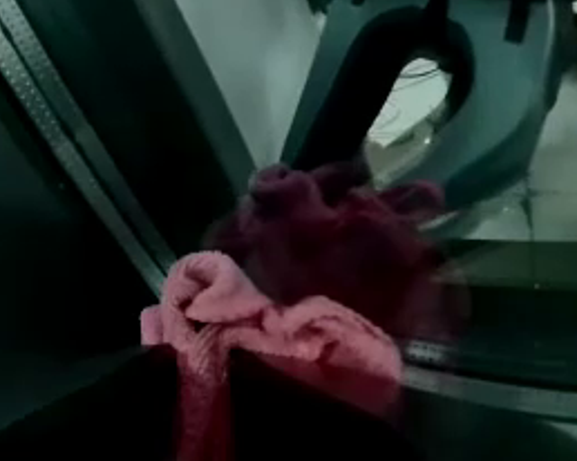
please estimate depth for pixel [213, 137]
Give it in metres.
0.208 metres
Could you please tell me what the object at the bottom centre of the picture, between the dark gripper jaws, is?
A crumpled cloth or towel
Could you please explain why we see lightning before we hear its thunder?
Light travels much faster than sound, so the flash reaches us first.
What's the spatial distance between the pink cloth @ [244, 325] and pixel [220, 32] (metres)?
0.216 metres
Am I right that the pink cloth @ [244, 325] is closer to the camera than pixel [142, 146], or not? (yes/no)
yes
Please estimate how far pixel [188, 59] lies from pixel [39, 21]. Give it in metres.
0.096 metres
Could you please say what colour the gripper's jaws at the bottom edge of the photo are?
Black
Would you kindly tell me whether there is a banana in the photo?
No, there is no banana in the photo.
